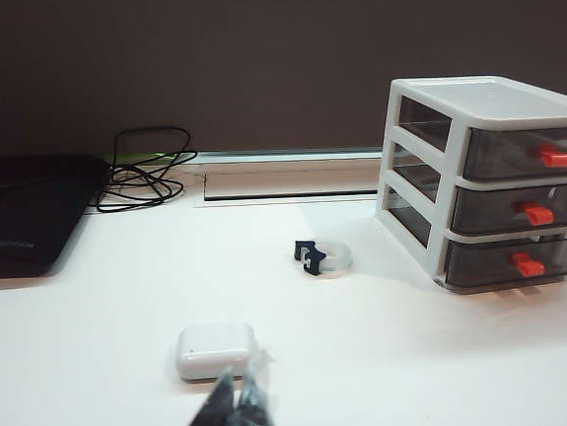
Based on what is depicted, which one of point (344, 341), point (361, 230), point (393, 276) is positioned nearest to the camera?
point (344, 341)

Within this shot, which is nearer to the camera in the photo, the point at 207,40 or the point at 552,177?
the point at 552,177

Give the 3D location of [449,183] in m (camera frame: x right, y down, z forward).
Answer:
(0.141, -0.025, 0.381)

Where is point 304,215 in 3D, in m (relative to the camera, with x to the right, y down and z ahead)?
(0.025, 0.003, 0.542)

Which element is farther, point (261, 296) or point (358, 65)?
point (358, 65)

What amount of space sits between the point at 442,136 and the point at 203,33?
1.196ft

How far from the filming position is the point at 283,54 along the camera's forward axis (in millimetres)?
629

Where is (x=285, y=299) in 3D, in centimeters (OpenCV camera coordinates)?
(0.2, 7.6, 39.5)

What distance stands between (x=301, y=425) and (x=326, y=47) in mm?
509

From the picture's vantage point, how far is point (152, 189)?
1.972 feet

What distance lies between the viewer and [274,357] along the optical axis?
33.4 cm

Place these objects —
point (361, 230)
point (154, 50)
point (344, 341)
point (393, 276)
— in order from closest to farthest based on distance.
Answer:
point (344, 341) < point (393, 276) < point (361, 230) < point (154, 50)

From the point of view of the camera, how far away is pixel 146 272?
0.431 m

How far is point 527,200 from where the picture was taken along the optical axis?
380 millimetres

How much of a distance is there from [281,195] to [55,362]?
338 mm

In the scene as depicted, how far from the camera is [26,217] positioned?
1.578 ft

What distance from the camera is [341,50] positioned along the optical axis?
637 mm

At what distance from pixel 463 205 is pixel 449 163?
3.8 cm

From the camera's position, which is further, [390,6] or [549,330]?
[390,6]

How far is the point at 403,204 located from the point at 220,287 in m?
0.218

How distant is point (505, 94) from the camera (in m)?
0.422

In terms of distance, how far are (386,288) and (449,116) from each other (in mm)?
161

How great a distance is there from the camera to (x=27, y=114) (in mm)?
625
